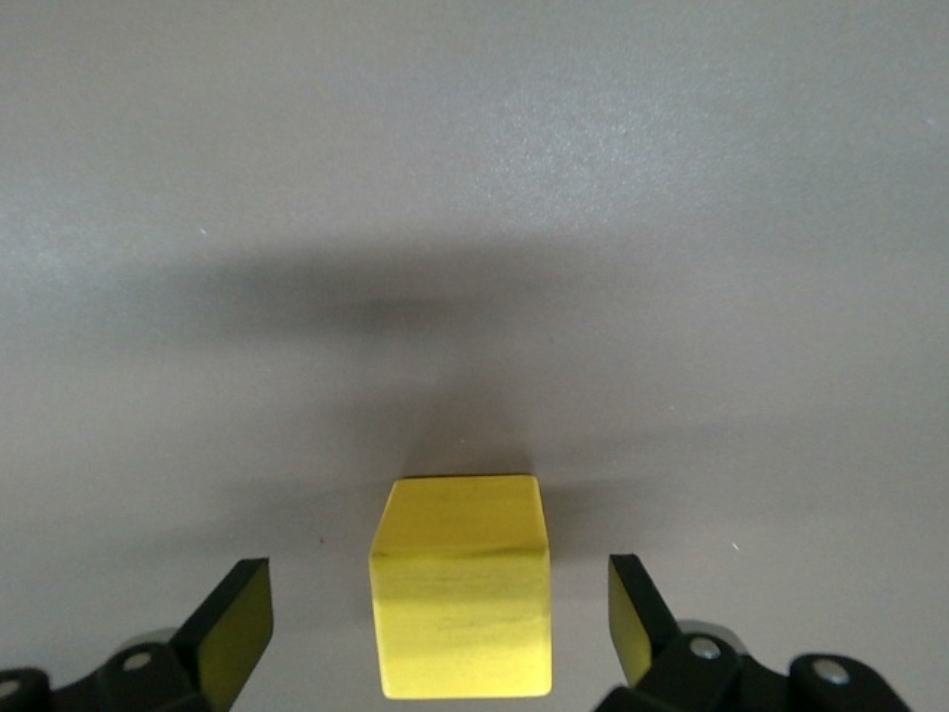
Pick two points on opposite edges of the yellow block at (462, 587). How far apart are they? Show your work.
True size ≈ 5.1 cm
Edges: (371, 590), (551, 585)
Apparent size = √((551 - 371)² + (590 - 585)²) = 180 px
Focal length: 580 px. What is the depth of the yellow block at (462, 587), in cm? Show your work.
Depth = focal length · true size / apparent size = 580 · 5.1 / 180 = 16.4 cm
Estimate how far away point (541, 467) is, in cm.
20.2
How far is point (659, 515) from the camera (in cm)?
20.5
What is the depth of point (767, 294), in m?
0.186
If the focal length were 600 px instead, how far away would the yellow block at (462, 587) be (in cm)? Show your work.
Depth = focal length · true size / apparent size = 600 · 5.1 / 180 = 17.0 cm
